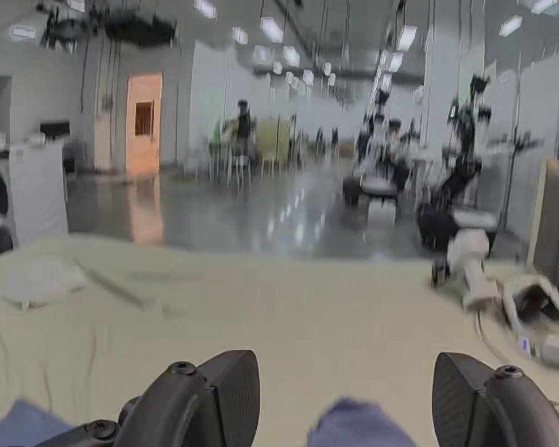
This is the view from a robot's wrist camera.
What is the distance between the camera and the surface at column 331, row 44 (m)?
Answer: 6.46
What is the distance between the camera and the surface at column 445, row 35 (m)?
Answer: 4.70
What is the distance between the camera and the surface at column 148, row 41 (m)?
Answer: 6.26
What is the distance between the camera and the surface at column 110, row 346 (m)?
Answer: 0.57
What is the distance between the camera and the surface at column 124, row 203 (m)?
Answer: 4.16
